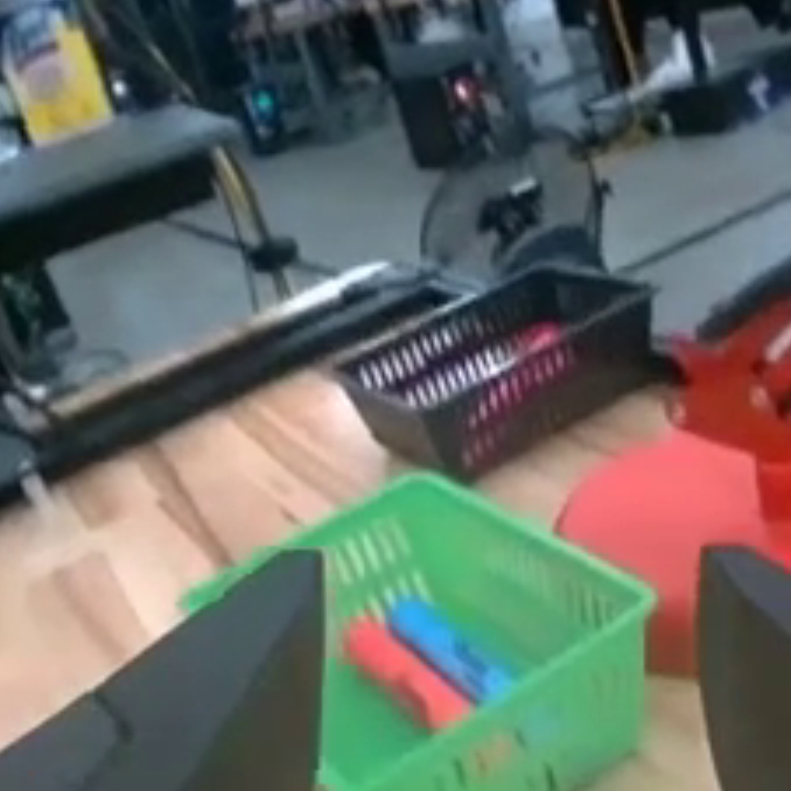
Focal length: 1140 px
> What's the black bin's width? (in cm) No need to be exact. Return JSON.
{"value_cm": 16}
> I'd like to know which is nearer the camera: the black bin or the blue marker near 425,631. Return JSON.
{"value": "blue marker"}
